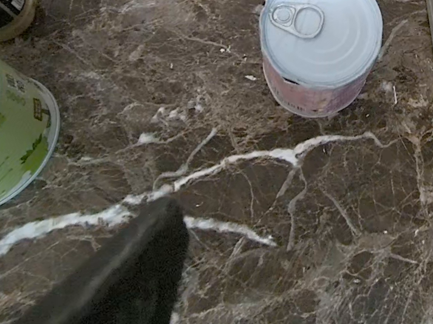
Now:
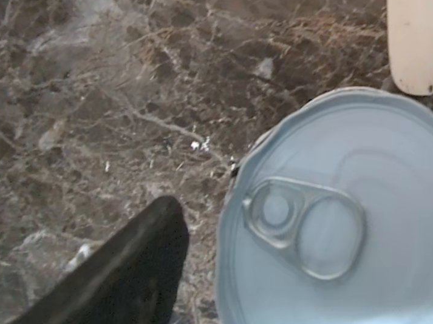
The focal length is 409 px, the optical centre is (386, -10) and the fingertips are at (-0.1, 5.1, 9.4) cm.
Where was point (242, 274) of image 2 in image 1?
[270, 40]
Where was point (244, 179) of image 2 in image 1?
[268, 4]
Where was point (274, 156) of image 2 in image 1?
out of view
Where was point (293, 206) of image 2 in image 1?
[291, 12]
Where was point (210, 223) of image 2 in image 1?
[235, 87]
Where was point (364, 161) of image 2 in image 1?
out of view
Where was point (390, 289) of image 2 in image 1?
[337, 39]
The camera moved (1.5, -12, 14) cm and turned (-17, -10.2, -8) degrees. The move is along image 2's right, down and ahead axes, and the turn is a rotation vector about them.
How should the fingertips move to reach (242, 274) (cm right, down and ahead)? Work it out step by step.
In image 1: (270, 40)
Lens distortion: small
Without the rotation = (270, 40) rotated by (17, 10.2, 8) degrees = (348, -93)
Parallax in y = -93 − 274 = -367 px
Pixels from centre = -93 − (-10) = -83 px
Depth = (focal length × move down − pixels from centre × move ahead) / parallax = (409 × (-12) − (-83) × 14) / (-367) = (-4908 − (-1162)) / (-367) = -3746 / (-367) = 10.2 cm
Right of the camera ≈ -3.6 cm
Down from the camera ≈ 6.6 cm
From the fingertips = (right, down, depth) − fingertips = (-3.6, 6.6, 10.2) − (-0.1, 5.1, 9.4) = (-3.5, 1.5, 0.8) cm
Between the fingers? maybe
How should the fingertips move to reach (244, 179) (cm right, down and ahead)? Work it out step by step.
In image 1: (268, 4)
Lens distortion: small
Without the rotation = (268, 4) rotated by (17, 10.2, 8) degrees = (349, -130)
Parallax in y = -130 − 179 = -309 px
Pixels from centre = -130 − (-10) = -120 px
Depth = (focal length × move down − pixels from centre × move ahead) / parallax = (409 × (-12) − (-120) × 14) / (-309) = (-4908 − (-1680)) / (-309) = -3228 / (-309) = 10.4 cm
Right of the camera ≈ -3.6 cm
Down from the camera ≈ 4.5 cm
From the fingertips = (right, down, depth) − fingertips = (-3.6, 4.5, 10.4) − (-0.1, 5.1, 9.4) = (-3.5, -0.6, 1.0) cm
Between the fingers? maybe
